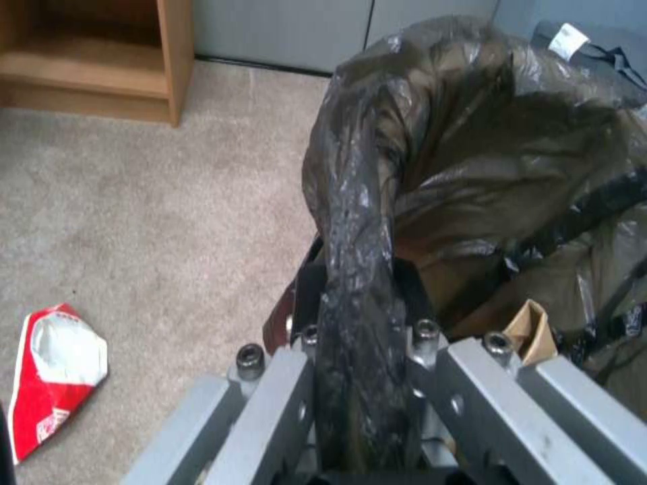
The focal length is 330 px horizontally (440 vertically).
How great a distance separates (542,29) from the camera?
90.2cm

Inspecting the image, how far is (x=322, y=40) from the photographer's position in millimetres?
1168

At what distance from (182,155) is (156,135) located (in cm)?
9.9

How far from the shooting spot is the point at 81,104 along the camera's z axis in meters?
0.842

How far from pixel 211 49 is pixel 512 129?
1176 mm

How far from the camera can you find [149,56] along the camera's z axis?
3.090ft

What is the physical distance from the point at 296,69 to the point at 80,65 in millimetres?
658

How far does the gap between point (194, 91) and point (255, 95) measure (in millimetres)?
185

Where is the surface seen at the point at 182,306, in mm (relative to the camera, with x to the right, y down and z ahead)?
(-260, 83, 603)

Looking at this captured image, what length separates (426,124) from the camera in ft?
0.479

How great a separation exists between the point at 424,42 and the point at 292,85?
41.96 inches

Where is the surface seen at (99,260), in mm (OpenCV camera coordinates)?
(-429, 20, 623)

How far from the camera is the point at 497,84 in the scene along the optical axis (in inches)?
6.19

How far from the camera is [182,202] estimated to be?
0.747 m

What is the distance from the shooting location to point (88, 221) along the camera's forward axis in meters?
0.669

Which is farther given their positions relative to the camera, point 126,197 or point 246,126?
point 246,126

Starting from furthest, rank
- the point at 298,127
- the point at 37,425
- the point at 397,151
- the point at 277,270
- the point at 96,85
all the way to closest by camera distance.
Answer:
1. the point at 298,127
2. the point at 96,85
3. the point at 277,270
4. the point at 37,425
5. the point at 397,151

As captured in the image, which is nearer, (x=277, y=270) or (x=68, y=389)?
(x=68, y=389)

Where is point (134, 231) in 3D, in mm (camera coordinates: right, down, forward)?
(-393, -23, 678)

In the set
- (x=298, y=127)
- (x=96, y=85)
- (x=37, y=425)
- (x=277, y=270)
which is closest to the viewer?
(x=37, y=425)

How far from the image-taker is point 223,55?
3.792 ft

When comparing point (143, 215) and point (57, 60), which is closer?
point (143, 215)

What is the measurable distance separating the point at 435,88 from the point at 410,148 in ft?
0.075
